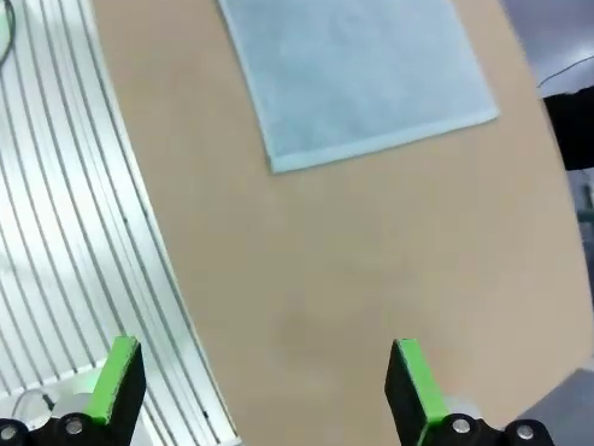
Between pixel <203, 293> and pixel <482, 411>, what's closest to the camera? Tell me briefly.
Checking pixel <203, 293> against pixel <482, 411>, the one with less depth is pixel <203, 293>.
depth from camera for pixel <233, 198>
Tell me briefly.
Pixel <233, 198> appears at a camera distance of 470 mm.
From this vantage point, how far off is pixel <23, 256>? Tell me briefly.
The distance from the camera to pixel <23, 256> is 527 mm.
Please compute the straight-line distance between pixel <195, 147> and pixel <34, 36>. Tell me briefly.
Pixel <195, 147> and pixel <34, 36> are 358 mm apart.
Can you tell if pixel <34, 36> is closer to the camera than pixel <148, 7>?
no
